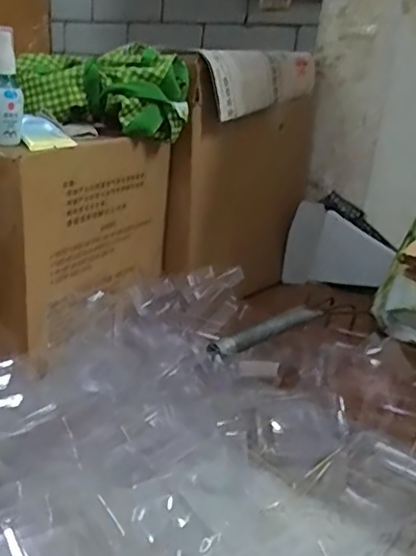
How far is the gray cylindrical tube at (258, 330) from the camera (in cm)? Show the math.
Edges: (210, 353), (318, 308)
Actual span ~ 14.4 cm
Span in pixels = sqrt((318 - 210)**2 + (353 - 308)**2) = 117 px
Focal length ~ 590 px
Distance = focal length * actual span / span in pixels = 590 * 14.4 / 117 = 72.6 cm
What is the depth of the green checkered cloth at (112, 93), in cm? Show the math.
Edges: (16, 70), (187, 99)
Actual span ~ 22.0 cm
Span in pixels = sqrt((187 - 16)**2 + (99 - 70)**2) = 173 px
Distance = focal length * actual span / span in pixels = 590 * 22.0 / 173 = 75.0 cm
